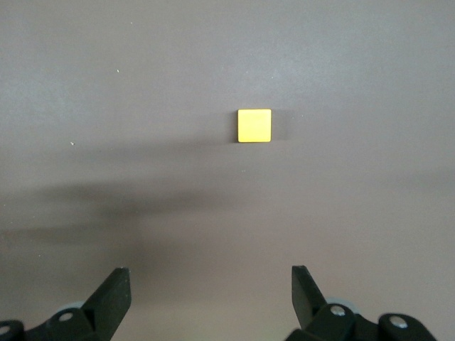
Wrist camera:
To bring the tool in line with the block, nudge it right.
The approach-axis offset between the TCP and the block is 28.7 cm.
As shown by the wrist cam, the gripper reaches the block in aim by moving up.
